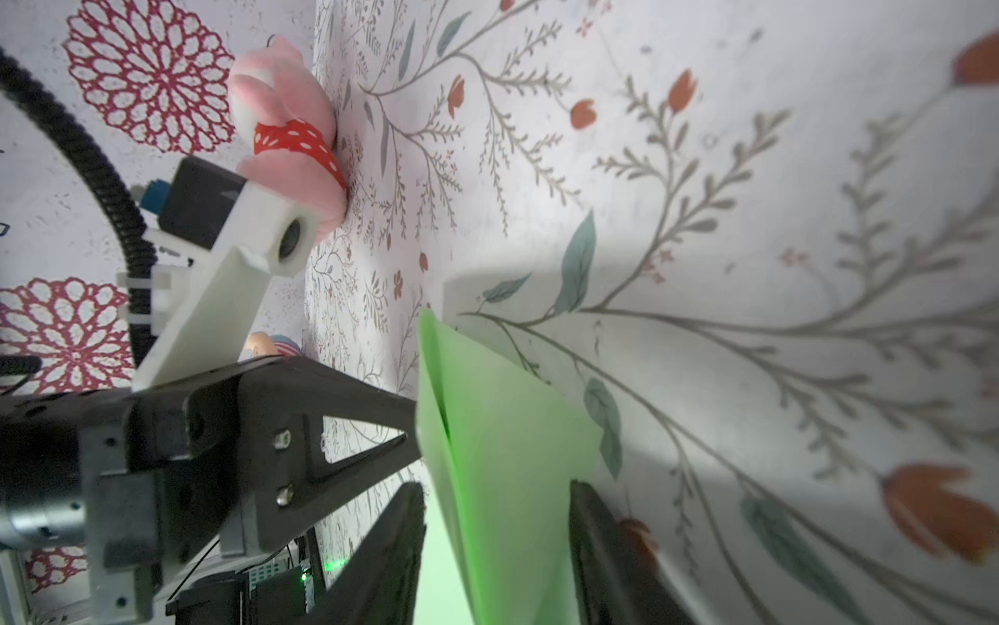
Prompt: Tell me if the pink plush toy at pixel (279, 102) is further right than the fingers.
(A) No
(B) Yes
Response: A

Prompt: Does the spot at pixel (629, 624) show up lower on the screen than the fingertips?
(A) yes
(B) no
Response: A

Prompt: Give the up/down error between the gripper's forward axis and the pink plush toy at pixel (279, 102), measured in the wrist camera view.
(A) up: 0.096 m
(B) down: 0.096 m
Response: A

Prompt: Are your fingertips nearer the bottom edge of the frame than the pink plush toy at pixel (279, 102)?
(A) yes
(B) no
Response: A

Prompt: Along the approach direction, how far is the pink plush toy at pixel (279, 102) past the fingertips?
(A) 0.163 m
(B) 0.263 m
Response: B

